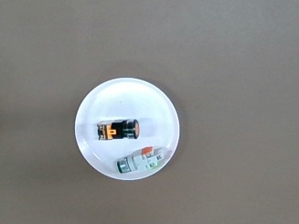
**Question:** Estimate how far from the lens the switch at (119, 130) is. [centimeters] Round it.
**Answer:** 61

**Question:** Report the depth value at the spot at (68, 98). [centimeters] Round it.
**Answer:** 64

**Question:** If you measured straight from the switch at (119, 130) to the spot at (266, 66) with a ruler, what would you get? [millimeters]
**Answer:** 279

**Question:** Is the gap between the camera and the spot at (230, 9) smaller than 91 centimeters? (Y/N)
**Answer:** Y

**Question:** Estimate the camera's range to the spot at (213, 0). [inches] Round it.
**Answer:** 24

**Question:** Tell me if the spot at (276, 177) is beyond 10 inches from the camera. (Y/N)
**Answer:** Y

